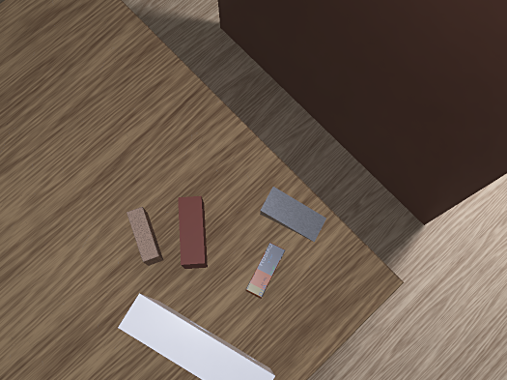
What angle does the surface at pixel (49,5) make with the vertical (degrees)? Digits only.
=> 90
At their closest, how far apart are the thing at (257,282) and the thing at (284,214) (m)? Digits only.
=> 0.037
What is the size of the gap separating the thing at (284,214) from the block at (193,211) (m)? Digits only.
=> 0.087
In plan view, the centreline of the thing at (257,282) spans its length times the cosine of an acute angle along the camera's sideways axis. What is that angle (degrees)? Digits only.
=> 63
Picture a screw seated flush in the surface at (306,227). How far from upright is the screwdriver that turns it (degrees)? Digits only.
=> 15
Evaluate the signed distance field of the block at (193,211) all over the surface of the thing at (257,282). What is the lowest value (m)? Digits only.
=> 0.069
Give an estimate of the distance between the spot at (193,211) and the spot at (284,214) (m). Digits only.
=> 0.140
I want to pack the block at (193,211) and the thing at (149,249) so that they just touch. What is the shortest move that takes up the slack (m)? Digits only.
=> 0.032
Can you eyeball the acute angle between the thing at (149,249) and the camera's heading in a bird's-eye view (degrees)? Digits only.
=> 22
